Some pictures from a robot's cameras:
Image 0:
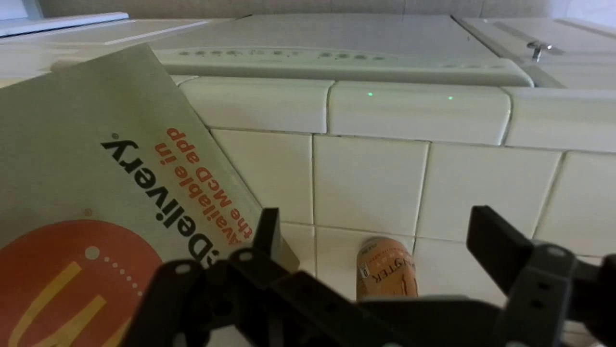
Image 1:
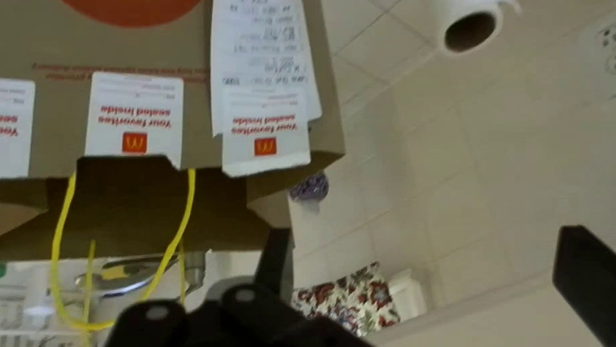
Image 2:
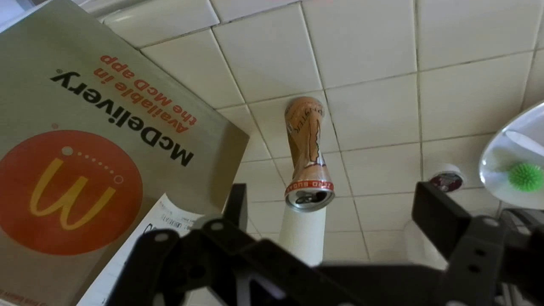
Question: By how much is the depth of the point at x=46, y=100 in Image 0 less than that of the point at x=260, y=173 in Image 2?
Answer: 30.2 centimetres

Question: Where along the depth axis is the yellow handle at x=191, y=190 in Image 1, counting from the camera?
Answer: around 41.8 centimetres

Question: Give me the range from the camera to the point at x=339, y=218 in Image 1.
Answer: around 92.5 centimetres

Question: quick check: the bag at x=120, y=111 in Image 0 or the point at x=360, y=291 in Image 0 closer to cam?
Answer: the bag at x=120, y=111 in Image 0

